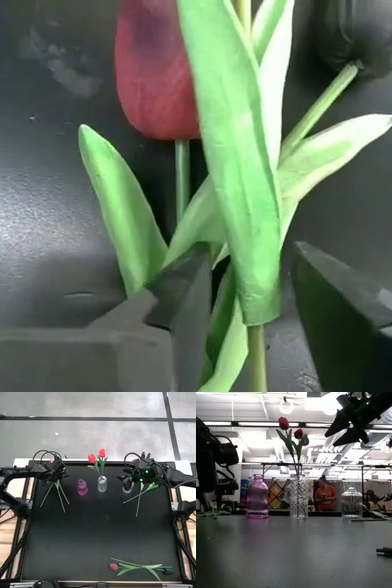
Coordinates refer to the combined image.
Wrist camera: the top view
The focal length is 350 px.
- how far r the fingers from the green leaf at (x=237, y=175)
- 33 millimetres
